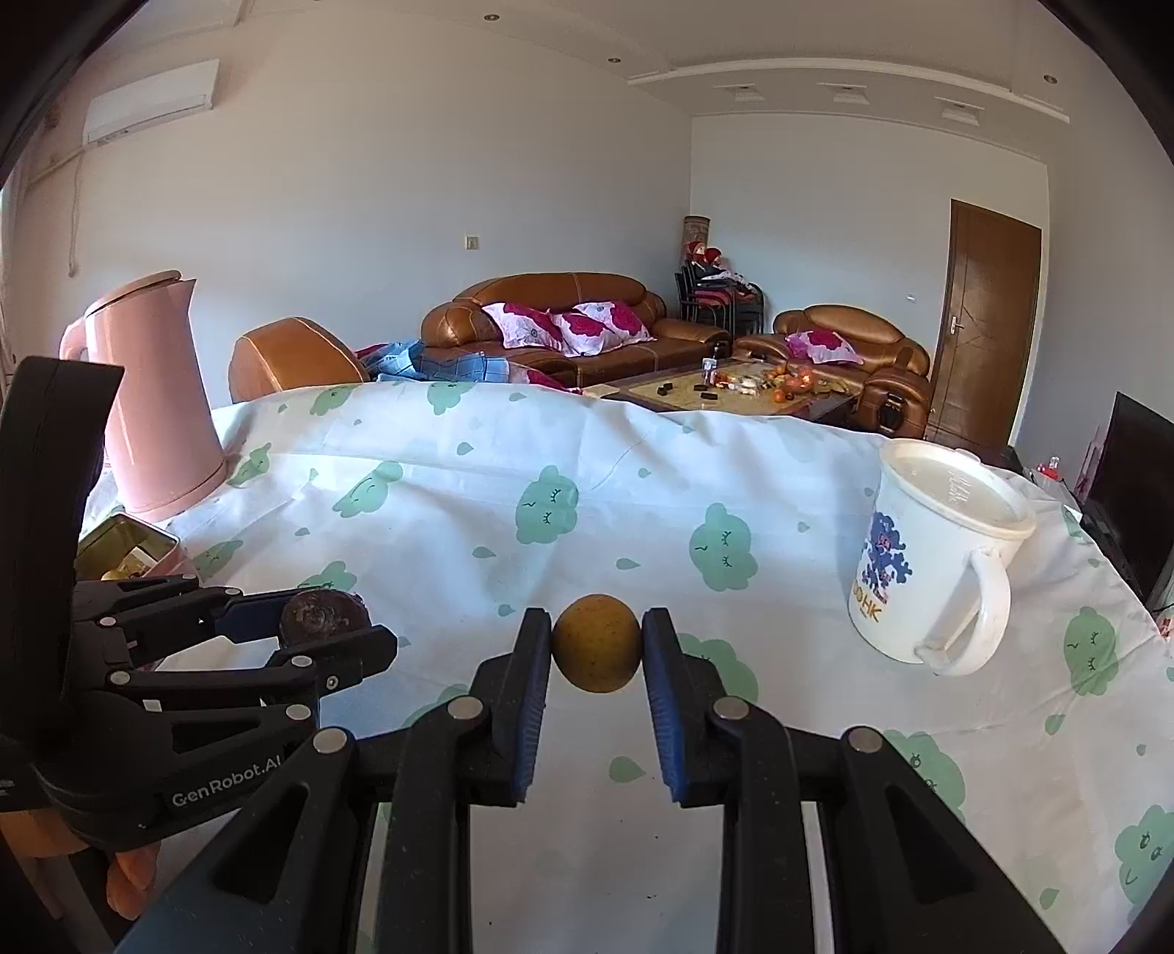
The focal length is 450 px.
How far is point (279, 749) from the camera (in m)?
0.07
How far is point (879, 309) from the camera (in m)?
3.04
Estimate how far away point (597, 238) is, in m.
3.20
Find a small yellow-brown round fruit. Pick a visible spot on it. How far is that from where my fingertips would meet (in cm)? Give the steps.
Where the fingertips would meet: pixel (596, 629), depth ~ 12.9 cm
Small yellow-brown round fruit: pixel (596, 643), depth ~ 11.3 cm
Forward = object depth - fingertip depth = 11.3 - 12.9 = -1.6 cm
Right of the fingertips ~ 0.0 cm
Down from the fingertips ~ -0.1 cm
Total distance = sqrt(forward**2 + right**2 + down**2) = sqrt((-1.6)**2 + 0.0**2 + (-0.1)**2) = 1.6 cm
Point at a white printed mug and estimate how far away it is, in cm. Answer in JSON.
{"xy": [947, 528], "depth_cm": 15.1}
